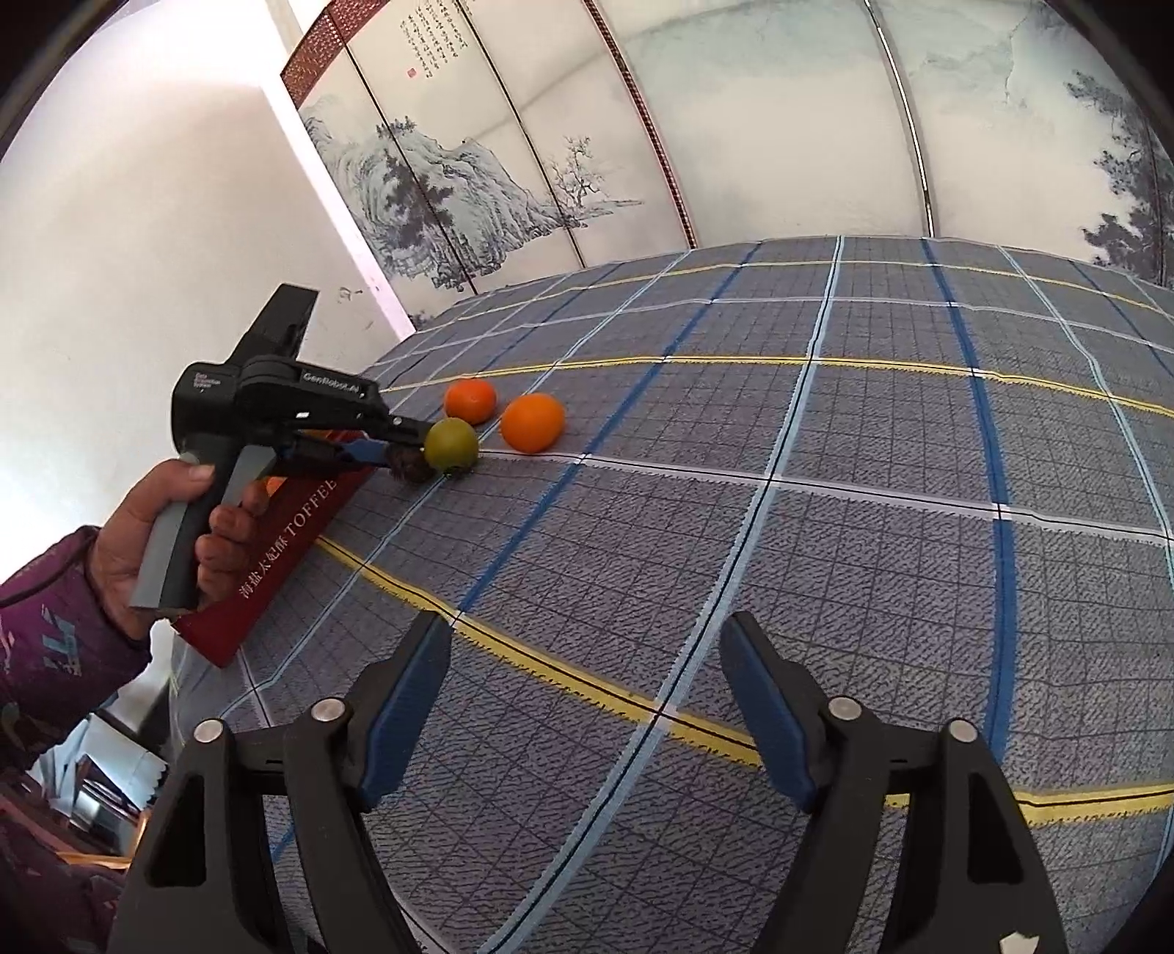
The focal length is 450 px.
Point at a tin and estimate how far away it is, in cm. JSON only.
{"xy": [294, 533], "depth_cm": 29.7}
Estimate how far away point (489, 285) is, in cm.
146.1
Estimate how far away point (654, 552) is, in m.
0.18
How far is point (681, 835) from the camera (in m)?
0.10
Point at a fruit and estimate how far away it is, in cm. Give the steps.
Position in the image: (452, 445)
Edge pixels: (451, 417), (451, 472)
Span in the image = 472 - 417 = 55 px
Real span ~ 3.5 cm
Distance from the camera = focal length * real span / span in the image = 450 * 3.5 / 55 = 28.6 cm
